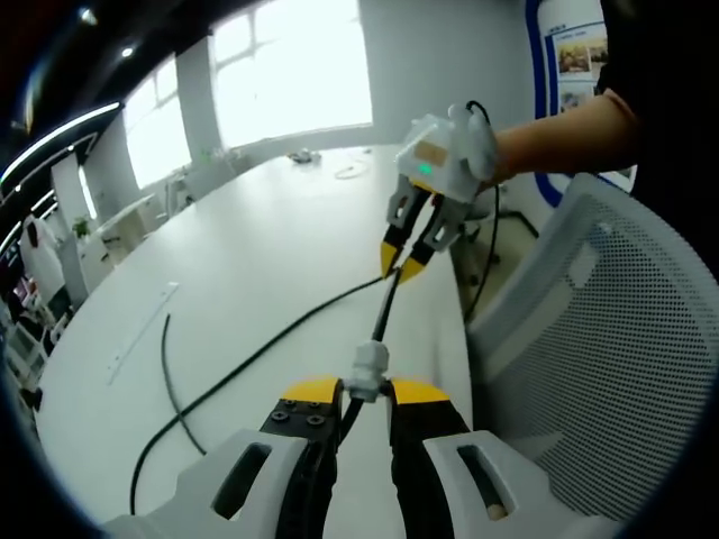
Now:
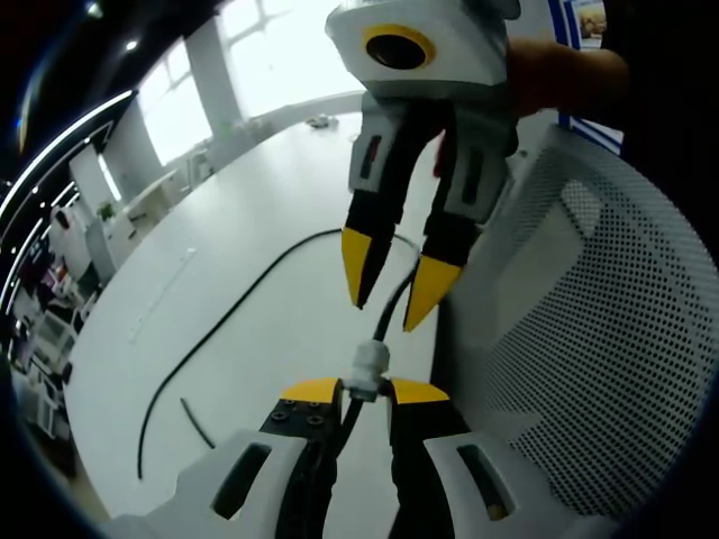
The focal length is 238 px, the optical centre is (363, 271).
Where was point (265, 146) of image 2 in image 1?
[247, 178]
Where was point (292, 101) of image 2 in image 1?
[273, 134]
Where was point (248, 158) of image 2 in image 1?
[230, 189]
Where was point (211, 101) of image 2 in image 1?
[193, 126]
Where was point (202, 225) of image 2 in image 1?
[184, 257]
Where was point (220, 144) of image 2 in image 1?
[199, 172]
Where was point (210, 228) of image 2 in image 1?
[193, 261]
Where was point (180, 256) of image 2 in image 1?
[159, 290]
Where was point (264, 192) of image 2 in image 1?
[251, 226]
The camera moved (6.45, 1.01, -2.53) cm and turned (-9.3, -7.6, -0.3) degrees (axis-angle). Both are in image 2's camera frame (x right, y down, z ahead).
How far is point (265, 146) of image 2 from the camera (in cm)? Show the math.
Same point in image 1: (247, 178)
Lens distortion: too large to triangulate
Depth ≈ 122.4 cm
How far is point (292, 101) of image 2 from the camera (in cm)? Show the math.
Same point in image 1: (273, 134)
Lens distortion: too large to triangulate
Depth ≈ 187.9 cm
